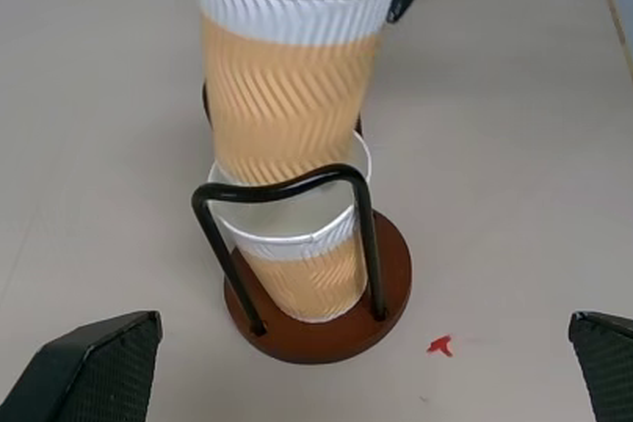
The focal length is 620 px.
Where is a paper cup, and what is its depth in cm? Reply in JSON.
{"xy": [293, 19], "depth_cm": 17.7}
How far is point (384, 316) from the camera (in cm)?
31.4
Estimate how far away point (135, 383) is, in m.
0.093
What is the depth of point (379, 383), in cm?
30.9
